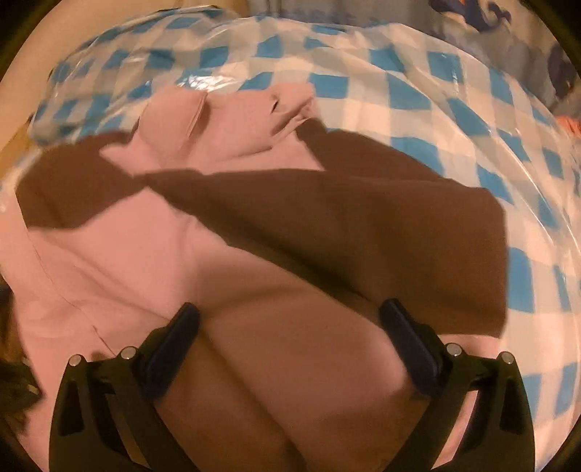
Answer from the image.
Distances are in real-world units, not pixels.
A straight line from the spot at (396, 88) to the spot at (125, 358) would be 41 cm long.
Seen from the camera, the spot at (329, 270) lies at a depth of 12 cm.
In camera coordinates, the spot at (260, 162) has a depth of 18 cm.
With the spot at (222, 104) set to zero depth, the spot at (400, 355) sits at -12 cm.
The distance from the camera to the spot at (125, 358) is 6 cm.
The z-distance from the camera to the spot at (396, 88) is 26 cm.
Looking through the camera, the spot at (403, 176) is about 16 cm away.
